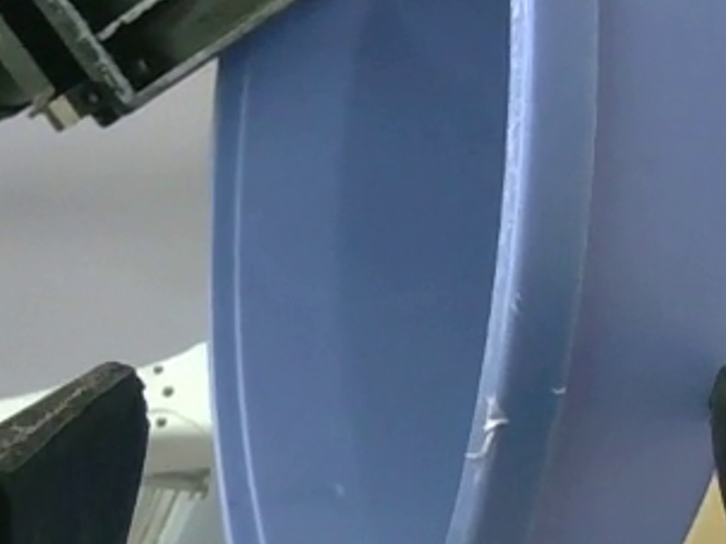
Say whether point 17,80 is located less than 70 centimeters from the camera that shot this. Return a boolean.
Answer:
True
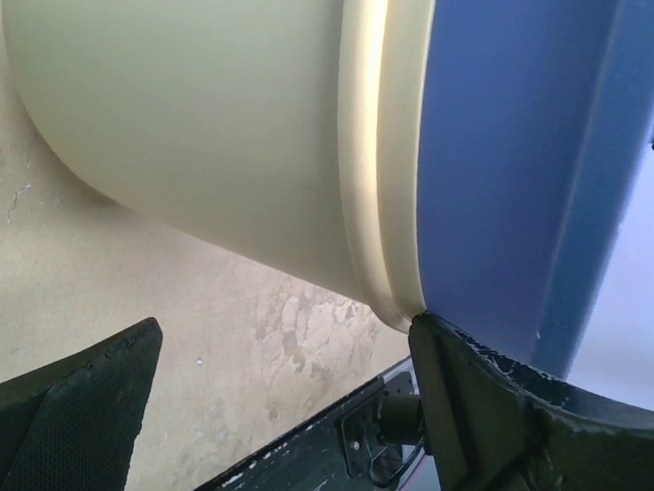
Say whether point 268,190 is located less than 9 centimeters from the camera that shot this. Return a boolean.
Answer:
False
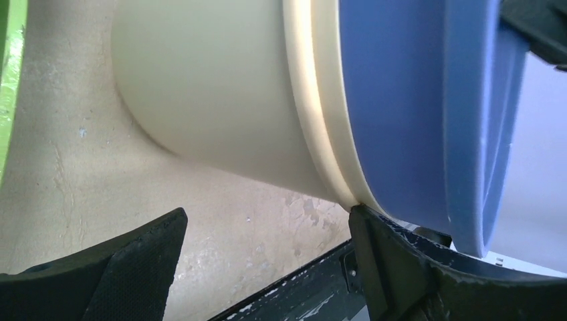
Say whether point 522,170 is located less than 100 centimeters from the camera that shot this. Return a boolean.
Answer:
True
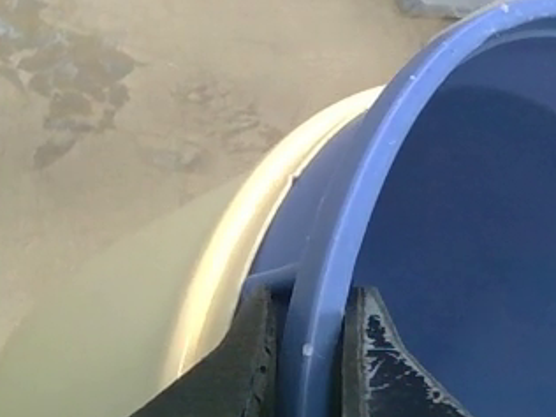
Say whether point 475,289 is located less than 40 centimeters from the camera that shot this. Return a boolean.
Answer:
True
